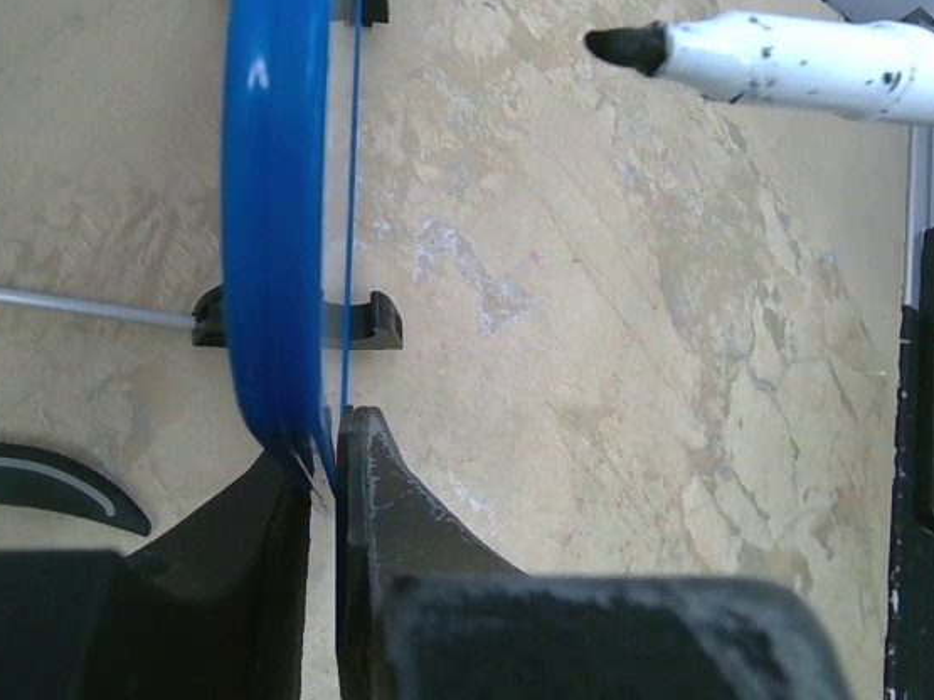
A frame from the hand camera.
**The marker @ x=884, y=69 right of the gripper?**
Yes

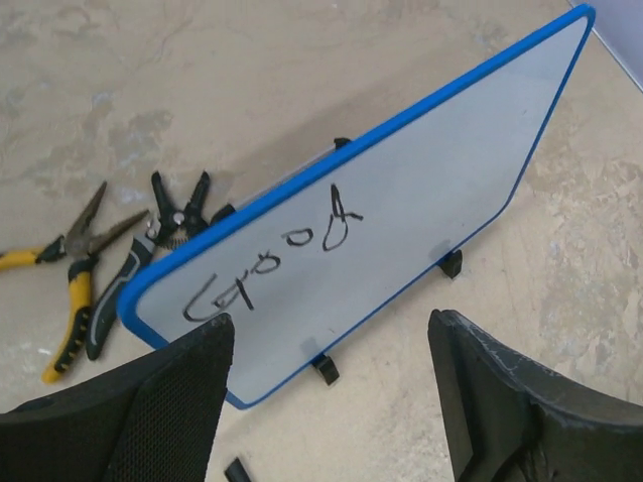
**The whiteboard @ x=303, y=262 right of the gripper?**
No

